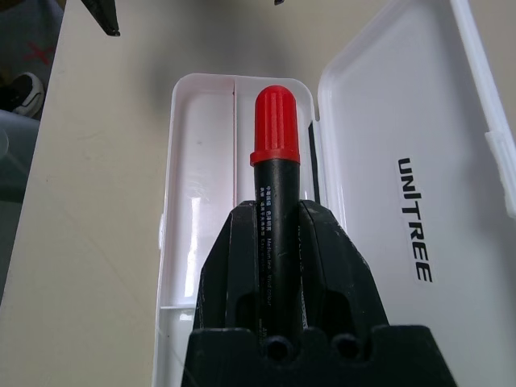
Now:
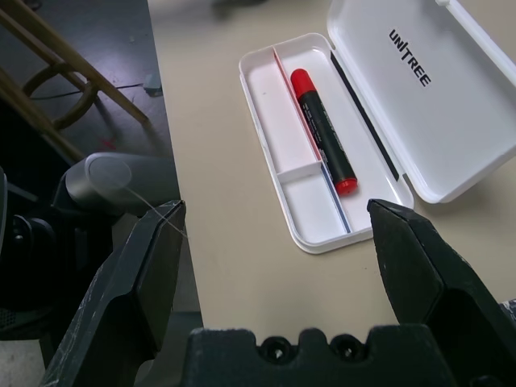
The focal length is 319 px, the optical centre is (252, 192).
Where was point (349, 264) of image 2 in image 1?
out of view
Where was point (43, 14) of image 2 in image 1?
out of view
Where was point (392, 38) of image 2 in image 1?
[401, 168]
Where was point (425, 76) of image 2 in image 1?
[425, 267]
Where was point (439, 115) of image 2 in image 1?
hidden
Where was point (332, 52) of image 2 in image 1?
[313, 124]
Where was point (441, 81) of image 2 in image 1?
[449, 300]
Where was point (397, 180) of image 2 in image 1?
hidden
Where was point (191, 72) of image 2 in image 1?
[104, 64]
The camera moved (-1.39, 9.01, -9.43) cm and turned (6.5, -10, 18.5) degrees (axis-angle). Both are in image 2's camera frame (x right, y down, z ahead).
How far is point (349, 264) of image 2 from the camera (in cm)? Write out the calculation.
Match in image 1: out of view, so can't triangulate
Depth by eye ~ 21.6 cm
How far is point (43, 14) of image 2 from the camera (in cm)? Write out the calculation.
Match in image 1: out of view, so can't triangulate
Depth by eye ~ 168.9 cm
